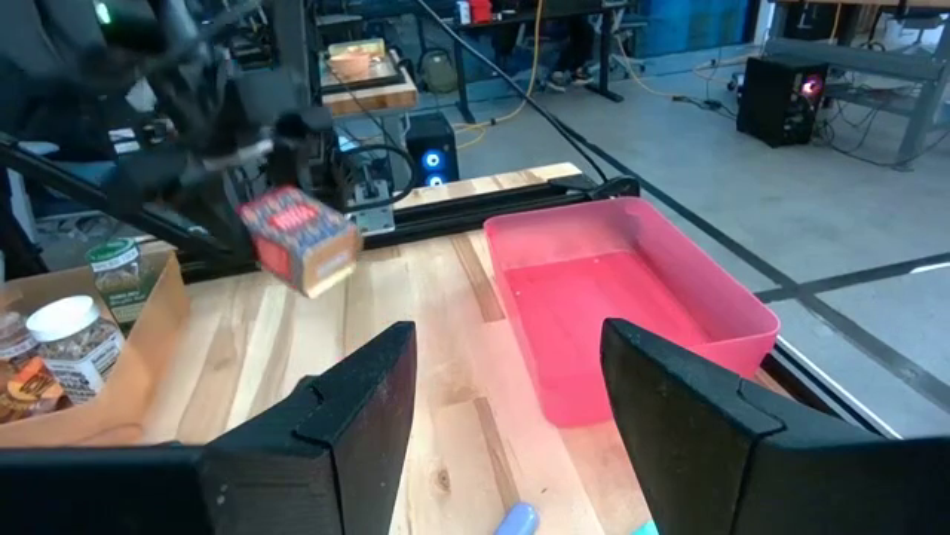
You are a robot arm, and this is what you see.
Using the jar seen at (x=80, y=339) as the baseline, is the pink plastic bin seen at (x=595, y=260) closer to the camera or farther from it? farther
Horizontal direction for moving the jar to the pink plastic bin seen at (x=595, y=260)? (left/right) right
